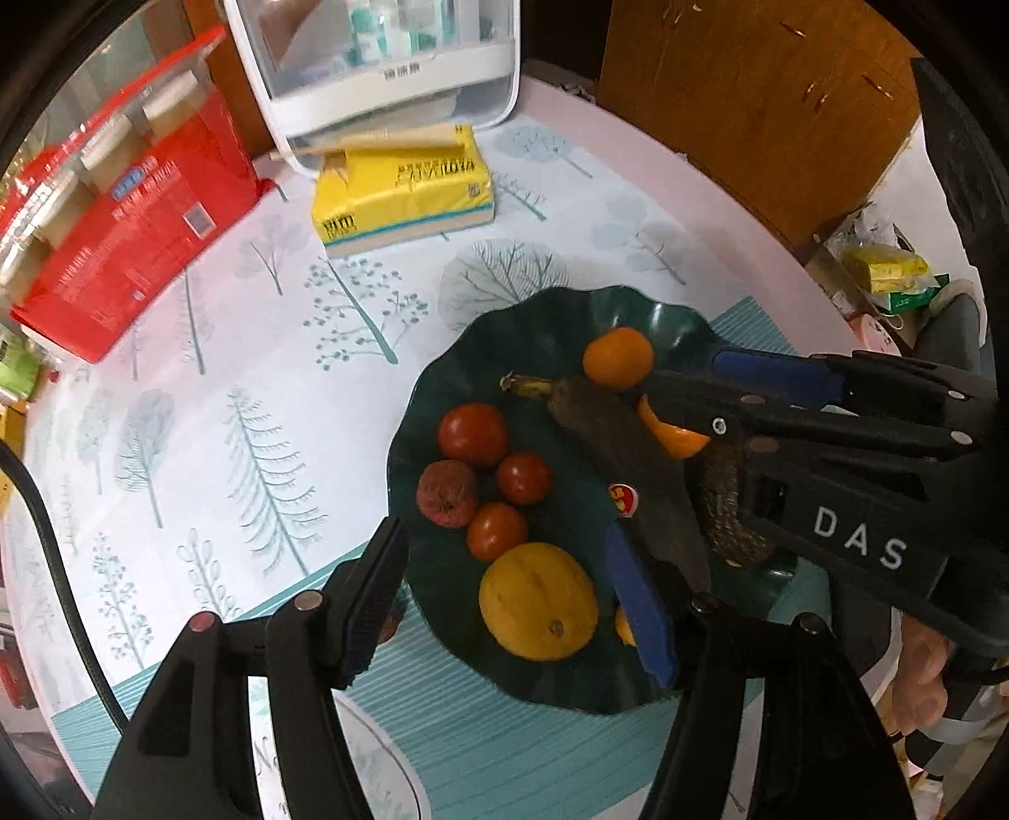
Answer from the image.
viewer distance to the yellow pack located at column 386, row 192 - 22.5 centimeters
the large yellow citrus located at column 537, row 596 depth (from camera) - 14.3 centimeters
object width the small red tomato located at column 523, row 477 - 2.7 centimeters
